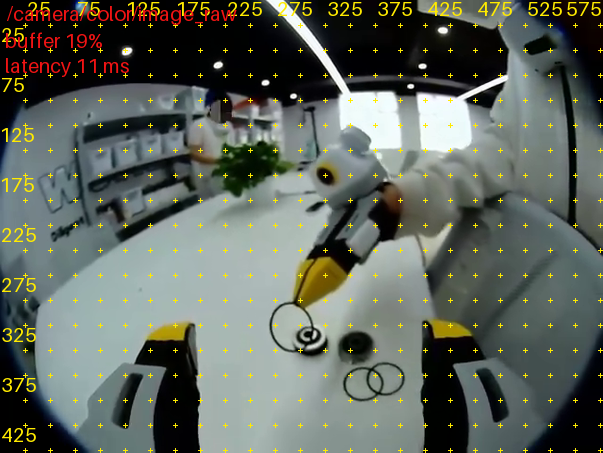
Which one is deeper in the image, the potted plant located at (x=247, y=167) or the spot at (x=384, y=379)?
The potted plant located at (x=247, y=167).
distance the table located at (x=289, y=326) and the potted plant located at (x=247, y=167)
675mm.
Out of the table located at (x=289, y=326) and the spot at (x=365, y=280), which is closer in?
The table located at (x=289, y=326).
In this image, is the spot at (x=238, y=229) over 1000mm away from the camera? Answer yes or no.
No.
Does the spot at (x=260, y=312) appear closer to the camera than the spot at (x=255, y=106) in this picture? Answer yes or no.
Yes.
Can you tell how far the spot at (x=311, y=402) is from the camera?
151mm.
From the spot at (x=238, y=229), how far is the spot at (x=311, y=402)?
562mm.
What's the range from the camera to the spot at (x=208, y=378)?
175mm.
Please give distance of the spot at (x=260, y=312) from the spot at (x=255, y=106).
3914mm.
